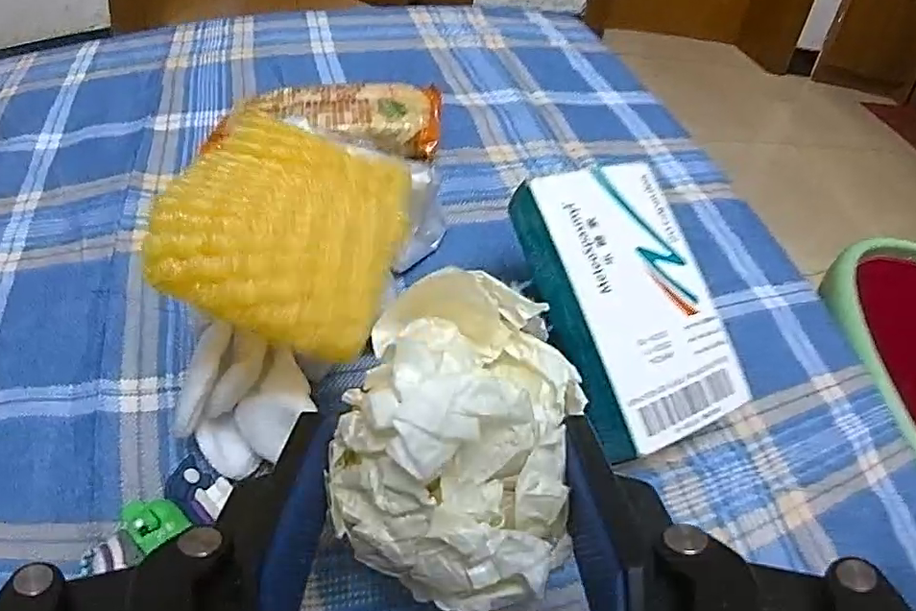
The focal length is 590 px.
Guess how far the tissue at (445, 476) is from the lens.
9.4 cm

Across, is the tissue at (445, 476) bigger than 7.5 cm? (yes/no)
No

